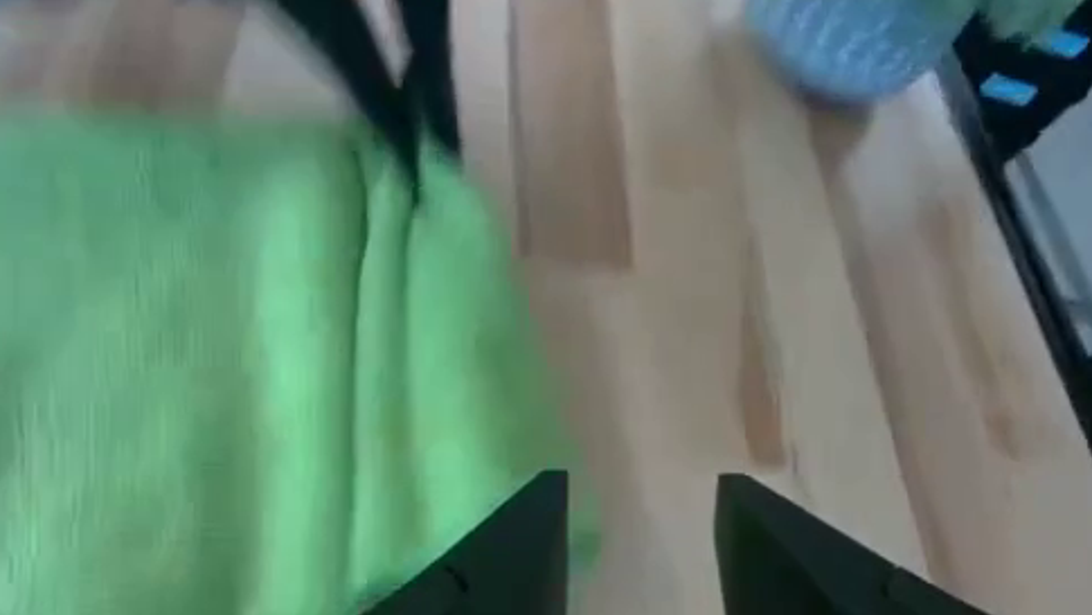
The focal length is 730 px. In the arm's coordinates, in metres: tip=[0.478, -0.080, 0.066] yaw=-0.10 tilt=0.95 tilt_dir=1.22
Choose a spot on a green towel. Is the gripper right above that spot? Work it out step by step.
Green towel: at (210, 408)
Where the gripper would land: (549, 607)
Gap right in the image ≈ -0.075 m
Gap up in the image ≈ 0.034 m
Image right, in the arm's axes = (cos(yaw), sin(yaw)) = (cos(-0.10), sin(-0.10)) = (0.995, -0.100)
Image up, in the arm's axes = (-sin(yaw), cos(yaw)) = (0.100, 0.995)
Move = gap right × image right + gap up × image up = -0.075 × (0.995, -0.100) + 0.034 × (0.100, 0.995) = (-0.071, 0.041) m
New position = tip + move = (0.478, -0.080) + (-0.071, 0.041) = (0.407, -0.039) m
Distance to move = √((-0.071)² + 0.041²) = 0.082 m
Lined up (within 0.02 m)? 0.082 ≥ 0.02, so no
